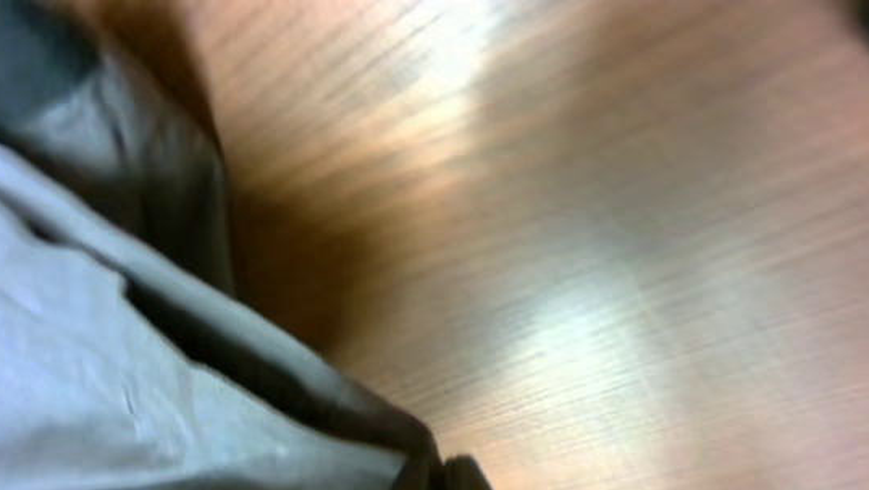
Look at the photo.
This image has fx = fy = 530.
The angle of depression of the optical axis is 60 deg.
